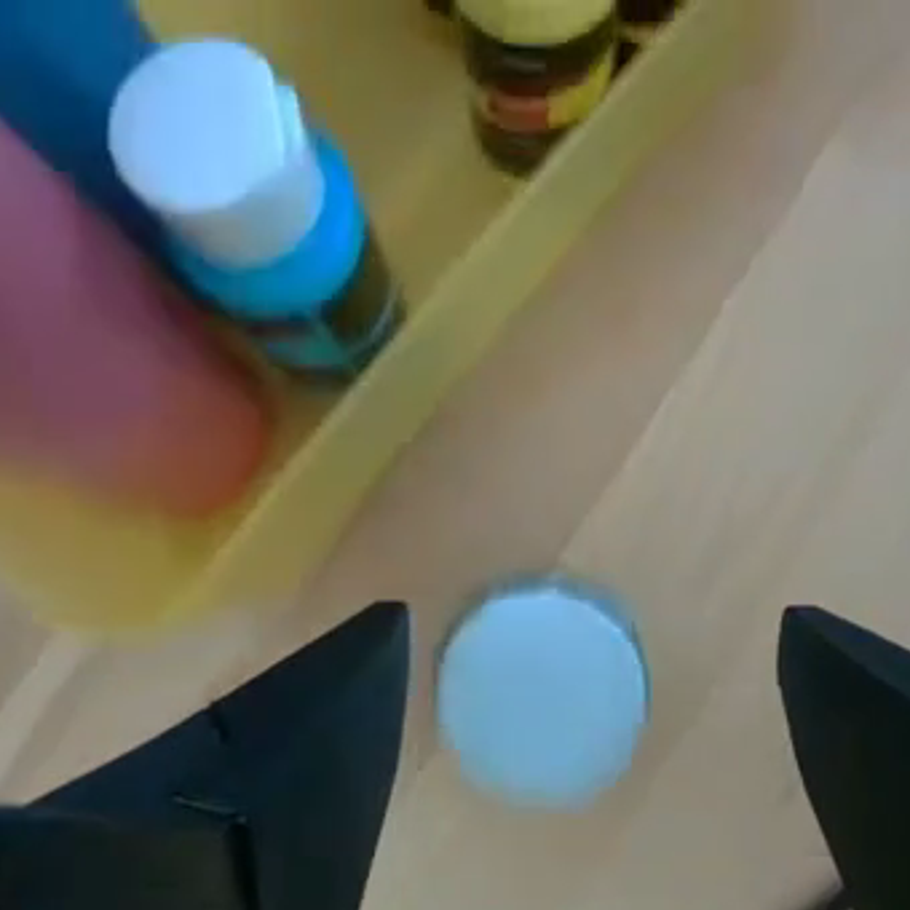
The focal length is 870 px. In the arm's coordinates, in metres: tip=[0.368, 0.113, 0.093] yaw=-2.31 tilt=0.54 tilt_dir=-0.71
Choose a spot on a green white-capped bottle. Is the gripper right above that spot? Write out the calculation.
Green white-capped bottle: pixel (544, 694)
Going straight down, the gripper lands at: (590, 641)
Offset right in the image: about -0.006 m
Offset up in the image: about -0.007 m
Image right, in the arm's axes = (cos(yaw), sin(yaw)) = (cos(-2.31), sin(-2.31)) = (-0.674, -0.739)
Image up, in the arm's axes = (-sin(yaw), cos(yaw)) = (0.739, -0.674)
Move = offset right * image right + offset up * image up = -0.006 * (-0.674, -0.739) + (-0.007) * (0.739, -0.674) = (-0.001, 0.009) m
Target = tip + move = (0.368, 0.113) + (-0.001, 0.009) = (0.367, 0.122) m
Length of the move = sqrt((-0.001)^2 + 0.009^2) = 0.009 m
Lined up (within 0.02 m)? 0.009 < 0.02, so yes
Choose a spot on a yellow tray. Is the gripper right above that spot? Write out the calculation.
Yellow tray: pixel (448, 295)
Going straight down, the gripper lands at: (590, 641)
Offset right in the image: about -0.023 m
Offset up in the image: about 0.062 m
Image right, in the arm's axes = (cos(yaw), sin(yaw)) = (cos(-2.31), sin(-2.31)) = (-0.674, -0.739)
Image up, in the arm's axes = (-sin(yaw), cos(yaw)) = (0.739, -0.674)
Move = offset right * image right + offset up * image up = -0.023 * (-0.674, -0.739) + 0.062 * (0.739, -0.674) = (0.061, -0.025) m
Target = tip + move = (0.368, 0.113) + (0.061, -0.025) = (0.429, 0.088) m
Length of the move = sqrt(0.061^2 + (-0.025)^2) = 0.066 m
Lined up (within 0.02 m)? 0.066 >= 0.02, so no
